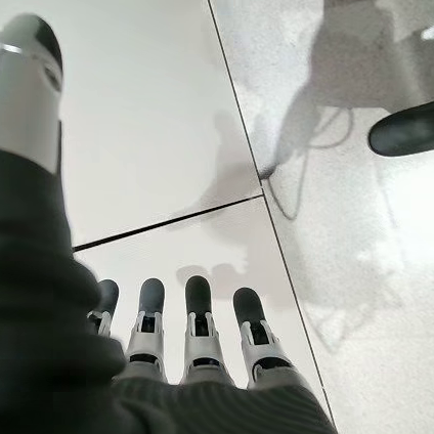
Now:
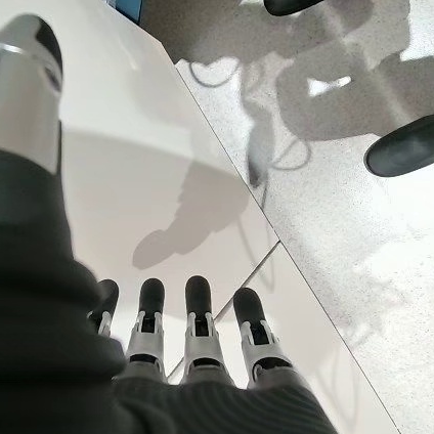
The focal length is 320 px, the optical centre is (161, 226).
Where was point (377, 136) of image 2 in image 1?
[387, 112]
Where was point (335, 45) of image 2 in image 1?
[373, 6]
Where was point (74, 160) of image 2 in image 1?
[62, 33]
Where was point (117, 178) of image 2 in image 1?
[104, 69]
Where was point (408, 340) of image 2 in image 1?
[357, 313]
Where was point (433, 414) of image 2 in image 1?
[360, 382]
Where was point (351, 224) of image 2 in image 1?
[336, 196]
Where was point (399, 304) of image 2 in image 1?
[358, 280]
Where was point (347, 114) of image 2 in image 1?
[365, 83]
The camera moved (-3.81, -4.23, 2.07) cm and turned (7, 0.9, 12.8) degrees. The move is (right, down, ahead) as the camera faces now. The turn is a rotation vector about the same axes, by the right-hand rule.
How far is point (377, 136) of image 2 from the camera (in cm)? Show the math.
Same point in image 1: (387, 112)
Lens distortion: too large to triangulate
Depth ≈ 50.6 cm
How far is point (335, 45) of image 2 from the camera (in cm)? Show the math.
Same point in image 1: (373, 6)
Lens distortion: too large to triangulate
Depth ≈ 50.9 cm
